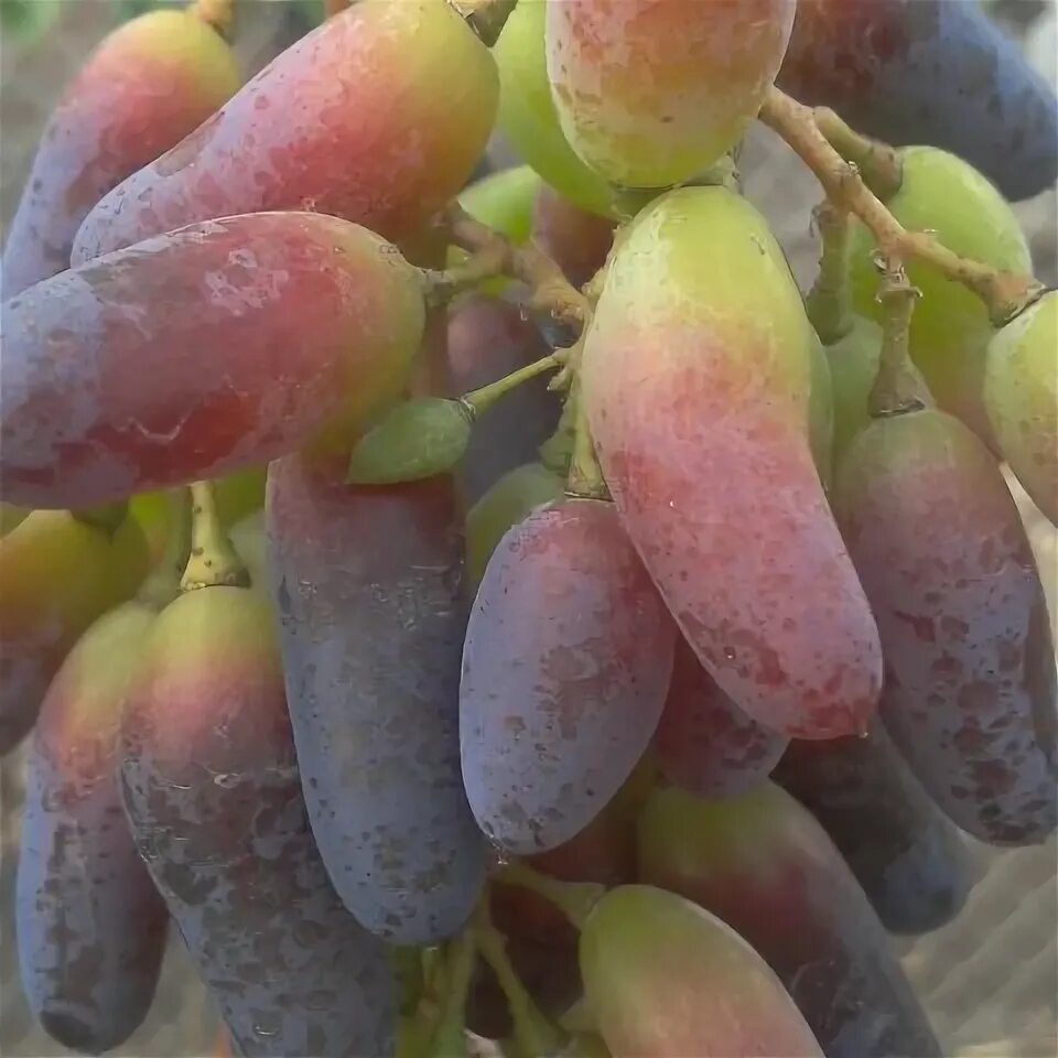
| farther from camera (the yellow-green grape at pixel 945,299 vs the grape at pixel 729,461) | The yellow-green grape |
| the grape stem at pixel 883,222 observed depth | 146 mm |
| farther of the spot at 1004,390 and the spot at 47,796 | The spot at 47,796 |
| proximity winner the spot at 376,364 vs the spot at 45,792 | The spot at 376,364 |
